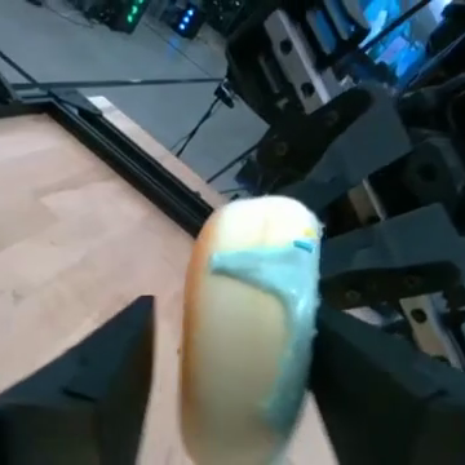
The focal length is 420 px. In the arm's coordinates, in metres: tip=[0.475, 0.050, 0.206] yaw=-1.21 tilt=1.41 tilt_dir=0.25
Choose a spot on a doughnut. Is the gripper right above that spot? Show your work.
Doughnut: pixel (253, 317)
Spot straight below the gripper: below the image
Offset right in the image ≈ -0.009 m
Offset up in the image ≈ -0.026 m, ignoring height (the point only appears above the landing spot because of the viewpoint)
Image right, in the arm's axes = (cos(yaw), sin(yaw)) = (cos(-1.21), sin(-1.21)) = (0.353, -0.936)
Image up, in the arm's axes = (-sin(yaw), cos(yaw)) = (0.936, 0.353)
Move = offset right × image right + offset up × image up = -0.009 × (0.353, -0.936) + (-0.026) × (0.936, 0.353) = (-0.028, -0.001) m
New position = tip + move = (0.475, 0.050) + (-0.028, -0.001) = (0.447, 0.049) m
Distance to move = √((-0.028)² + (-0.001)²) = 0.028 m
Lined up (within 0.02 m)? 0.028 ≥ 0.02, so no
